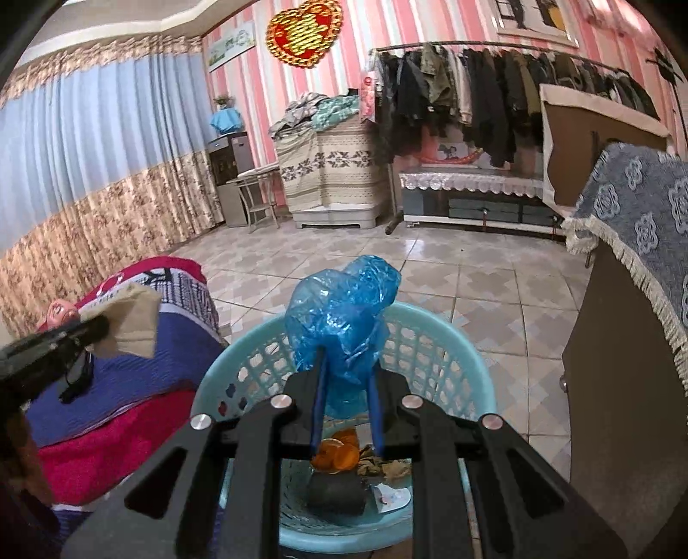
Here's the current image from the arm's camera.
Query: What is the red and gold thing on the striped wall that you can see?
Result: It is a heart-shaped wall decoration.
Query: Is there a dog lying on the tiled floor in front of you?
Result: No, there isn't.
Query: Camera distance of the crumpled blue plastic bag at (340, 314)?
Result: Somewhere near 4.4 inches.
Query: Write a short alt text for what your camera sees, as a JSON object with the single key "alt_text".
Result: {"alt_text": "A gripper holding a crumpled plastic bag over a basket in a room with striped wallpaper and a rack of clothes"}
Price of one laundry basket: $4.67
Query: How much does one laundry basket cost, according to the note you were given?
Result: One laundry basket costs $4.67.
